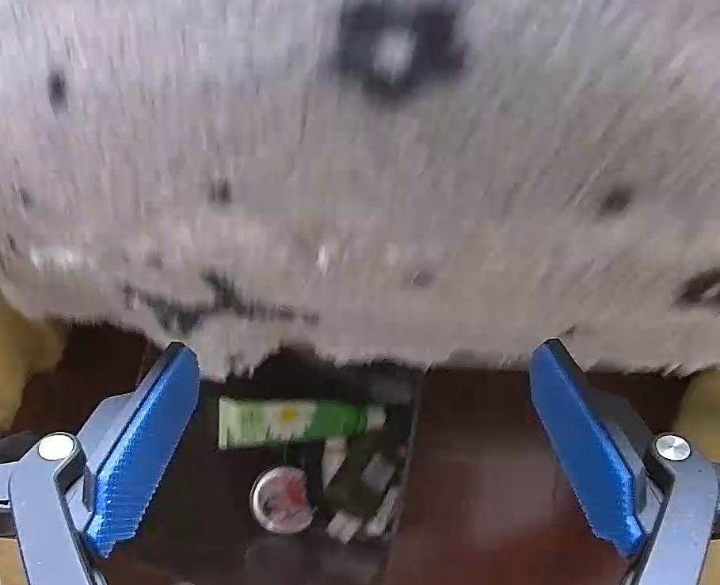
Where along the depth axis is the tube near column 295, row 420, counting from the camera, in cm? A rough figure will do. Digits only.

46

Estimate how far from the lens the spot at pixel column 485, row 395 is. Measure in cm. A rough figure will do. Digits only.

46

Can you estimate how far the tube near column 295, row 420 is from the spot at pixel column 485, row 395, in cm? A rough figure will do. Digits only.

18

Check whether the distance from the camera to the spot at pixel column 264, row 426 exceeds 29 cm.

Yes.

